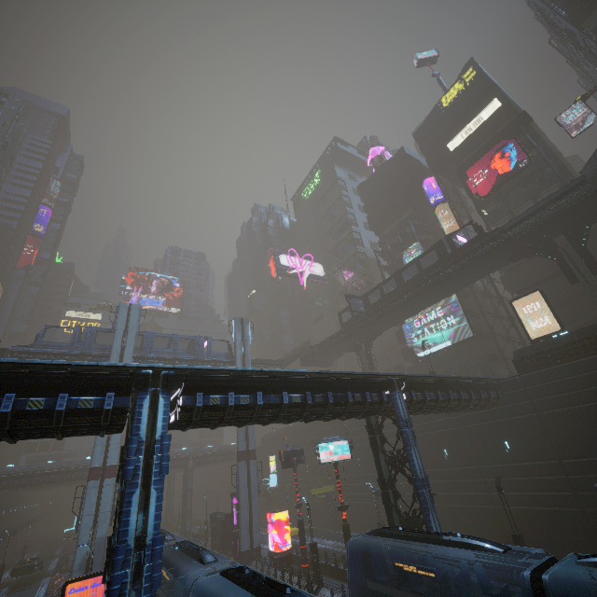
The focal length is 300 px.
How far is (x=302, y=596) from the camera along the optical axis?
24.7ft

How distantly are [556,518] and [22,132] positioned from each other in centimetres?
11030

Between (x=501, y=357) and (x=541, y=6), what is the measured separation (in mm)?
44783

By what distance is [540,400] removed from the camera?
2247 centimetres

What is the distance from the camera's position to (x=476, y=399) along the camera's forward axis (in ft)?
74.6

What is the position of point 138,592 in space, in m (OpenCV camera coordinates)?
(-5.66, 10.41, 10.55)

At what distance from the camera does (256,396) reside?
44.1ft

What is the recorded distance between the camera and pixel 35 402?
9.59 m

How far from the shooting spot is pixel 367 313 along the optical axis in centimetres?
3966

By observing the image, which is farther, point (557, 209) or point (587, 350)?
point (557, 209)

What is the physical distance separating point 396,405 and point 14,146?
9415cm

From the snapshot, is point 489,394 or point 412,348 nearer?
point 489,394

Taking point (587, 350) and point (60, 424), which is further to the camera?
point (587, 350)

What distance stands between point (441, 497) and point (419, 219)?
130 ft

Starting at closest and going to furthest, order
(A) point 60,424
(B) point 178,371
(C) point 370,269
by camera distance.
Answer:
(A) point 60,424, (B) point 178,371, (C) point 370,269

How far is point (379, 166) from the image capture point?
2282 inches

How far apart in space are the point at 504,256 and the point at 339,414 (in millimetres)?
24506

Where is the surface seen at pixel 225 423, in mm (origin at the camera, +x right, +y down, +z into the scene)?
(-3193, 5430, 13016)

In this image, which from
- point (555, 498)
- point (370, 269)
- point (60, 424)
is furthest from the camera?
point (370, 269)

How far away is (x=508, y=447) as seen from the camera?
2388 centimetres

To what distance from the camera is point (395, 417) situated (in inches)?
702

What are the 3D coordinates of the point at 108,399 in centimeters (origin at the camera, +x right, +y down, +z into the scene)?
(-669, 357, 1052)

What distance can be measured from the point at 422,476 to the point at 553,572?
8.38 metres
